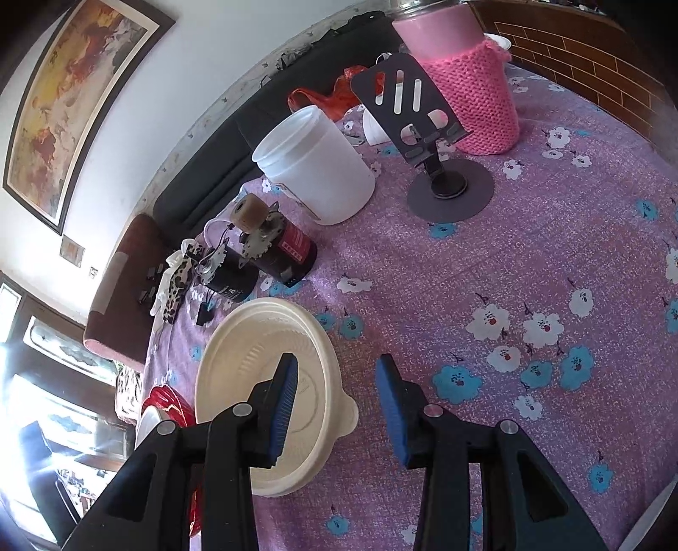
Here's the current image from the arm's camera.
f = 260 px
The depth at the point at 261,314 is 19.8 cm.
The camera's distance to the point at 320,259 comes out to 25.7 cm.
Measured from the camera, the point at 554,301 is 12.0 cm away.
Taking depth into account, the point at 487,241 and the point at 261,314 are 18.0 cm apart.
